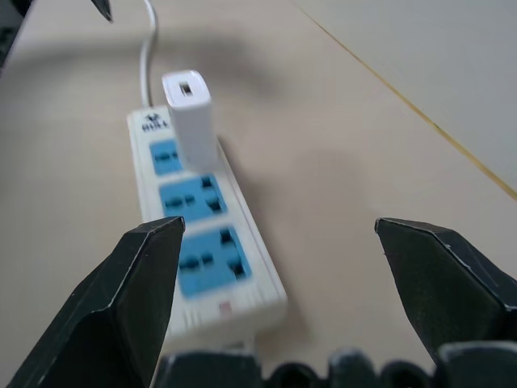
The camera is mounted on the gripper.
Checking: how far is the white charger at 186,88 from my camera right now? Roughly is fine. I'd say 19 centimetres.
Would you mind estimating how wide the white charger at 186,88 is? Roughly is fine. 2 centimetres
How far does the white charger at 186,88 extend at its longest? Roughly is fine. I'd say 6 centimetres.
